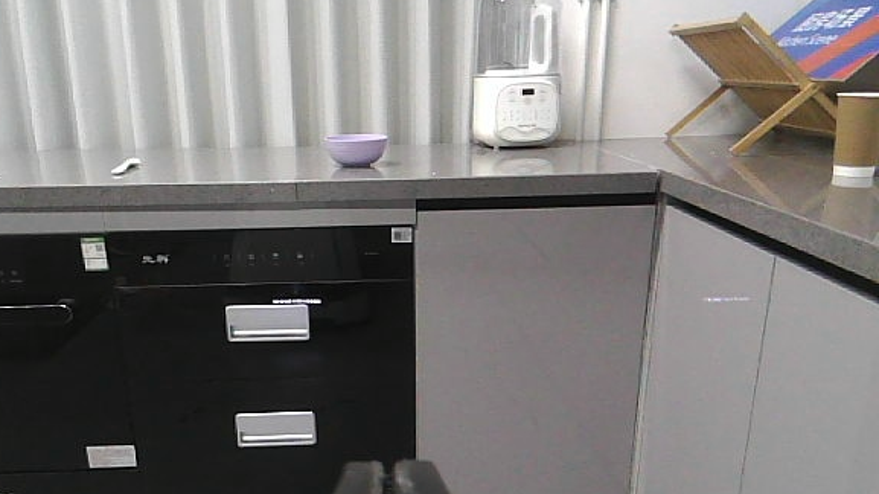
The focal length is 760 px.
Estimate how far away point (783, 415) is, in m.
1.037
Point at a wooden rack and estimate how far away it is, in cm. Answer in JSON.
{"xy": [750, 78], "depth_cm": 171.6}
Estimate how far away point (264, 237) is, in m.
1.432
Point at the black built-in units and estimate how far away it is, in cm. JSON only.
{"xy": [165, 369], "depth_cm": 151.9}
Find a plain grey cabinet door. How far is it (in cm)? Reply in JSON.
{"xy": [529, 354], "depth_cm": 152.4}
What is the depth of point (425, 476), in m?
0.109
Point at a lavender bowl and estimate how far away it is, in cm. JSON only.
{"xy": [357, 148], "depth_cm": 150.6}
